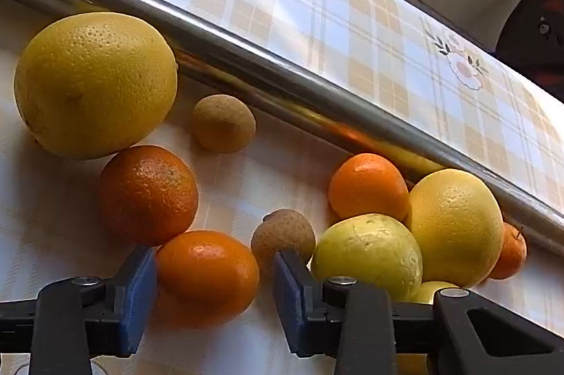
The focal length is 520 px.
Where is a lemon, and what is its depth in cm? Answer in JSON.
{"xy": [368, 257], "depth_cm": 19.2}
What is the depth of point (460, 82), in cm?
37.0
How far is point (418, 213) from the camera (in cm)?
22.5
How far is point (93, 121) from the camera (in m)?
0.172
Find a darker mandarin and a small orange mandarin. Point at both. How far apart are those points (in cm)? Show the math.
Darker mandarin: pixel (148, 195), depth ≈ 17.8 cm
Small orange mandarin: pixel (206, 274), depth ≈ 16.8 cm
Gap in the image plane ≈ 3.3 cm
Depth gap = 17.8 - 16.8 = 1.0 cm
Straight-line distance = sqrt(gap in the image plane^2 + depth gap^2) = sqrt(3.3^2 + 1.0^2) = 3.4 cm
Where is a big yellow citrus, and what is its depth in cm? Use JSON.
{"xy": [96, 85], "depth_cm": 16.8}
